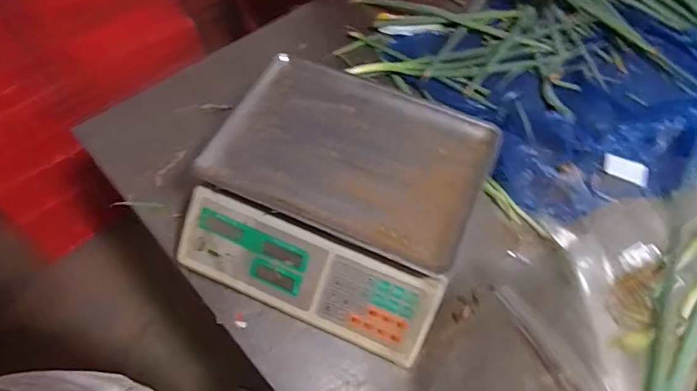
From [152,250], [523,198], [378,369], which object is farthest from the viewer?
[152,250]

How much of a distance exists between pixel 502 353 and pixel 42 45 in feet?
4.137

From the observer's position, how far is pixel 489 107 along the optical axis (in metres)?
0.804

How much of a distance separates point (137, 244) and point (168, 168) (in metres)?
0.923

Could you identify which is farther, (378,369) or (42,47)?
(42,47)

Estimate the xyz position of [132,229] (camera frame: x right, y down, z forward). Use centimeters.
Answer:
(-69.4, 11.1, 150.9)

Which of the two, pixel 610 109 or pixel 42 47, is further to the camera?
pixel 42 47

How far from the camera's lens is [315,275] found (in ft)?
1.909

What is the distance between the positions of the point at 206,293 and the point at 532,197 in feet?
1.626

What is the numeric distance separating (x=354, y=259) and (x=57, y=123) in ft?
3.118

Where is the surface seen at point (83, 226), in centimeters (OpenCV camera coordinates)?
(-81.9, 9.5, 144.7)

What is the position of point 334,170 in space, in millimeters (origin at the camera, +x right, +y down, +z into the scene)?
(-19, -32, 614)

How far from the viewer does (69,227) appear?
4.701 ft

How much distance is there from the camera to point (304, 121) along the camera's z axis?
0.643 meters

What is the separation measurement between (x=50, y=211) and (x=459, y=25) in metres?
1.220

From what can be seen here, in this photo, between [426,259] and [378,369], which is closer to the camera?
[426,259]

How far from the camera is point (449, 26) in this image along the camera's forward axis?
3.064ft

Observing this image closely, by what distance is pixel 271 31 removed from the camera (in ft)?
2.966

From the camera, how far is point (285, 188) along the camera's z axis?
0.590 metres

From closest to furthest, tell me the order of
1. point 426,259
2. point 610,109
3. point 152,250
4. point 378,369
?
point 426,259, point 378,369, point 610,109, point 152,250

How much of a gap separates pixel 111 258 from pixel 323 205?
4.054ft

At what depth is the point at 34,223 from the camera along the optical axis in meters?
1.384

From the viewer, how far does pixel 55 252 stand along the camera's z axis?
1481 millimetres
